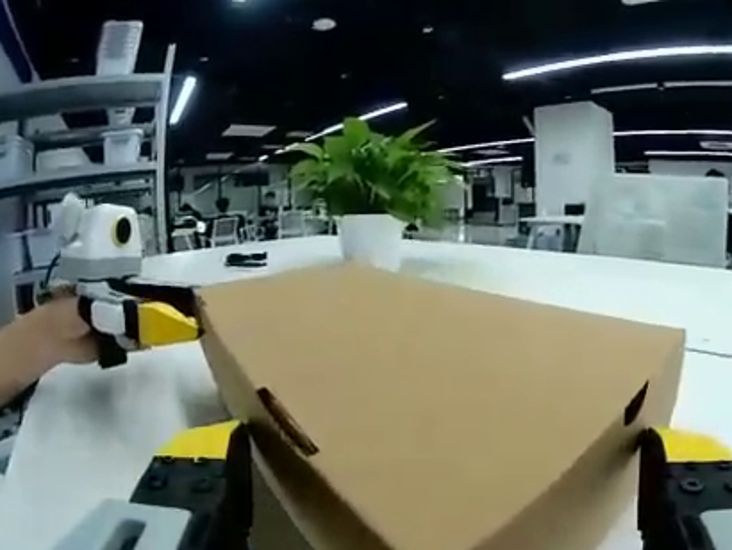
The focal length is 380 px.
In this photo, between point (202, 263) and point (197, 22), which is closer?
point (202, 263)

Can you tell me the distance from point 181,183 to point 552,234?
215.68 inches

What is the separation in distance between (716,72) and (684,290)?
4.518 m

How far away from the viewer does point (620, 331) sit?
4.87 inches

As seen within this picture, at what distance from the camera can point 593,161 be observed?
4235 mm

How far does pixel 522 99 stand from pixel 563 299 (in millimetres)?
5007

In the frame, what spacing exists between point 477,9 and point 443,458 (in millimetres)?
3442

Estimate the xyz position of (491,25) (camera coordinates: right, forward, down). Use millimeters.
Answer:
(1056, 2729, -2289)

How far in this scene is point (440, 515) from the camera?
62mm

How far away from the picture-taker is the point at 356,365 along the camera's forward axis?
0.128 m

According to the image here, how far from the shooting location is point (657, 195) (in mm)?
800

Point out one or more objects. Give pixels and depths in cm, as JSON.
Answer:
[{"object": "green plant", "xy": [366, 184], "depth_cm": 74.6}]

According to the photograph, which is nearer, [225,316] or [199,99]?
[225,316]

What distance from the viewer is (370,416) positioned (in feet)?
0.322

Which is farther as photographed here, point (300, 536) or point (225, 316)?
point (225, 316)

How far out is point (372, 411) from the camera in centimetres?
10.1

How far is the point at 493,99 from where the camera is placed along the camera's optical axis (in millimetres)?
4598

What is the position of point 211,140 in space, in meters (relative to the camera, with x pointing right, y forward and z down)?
(-2.549, 5.383, -2.097)
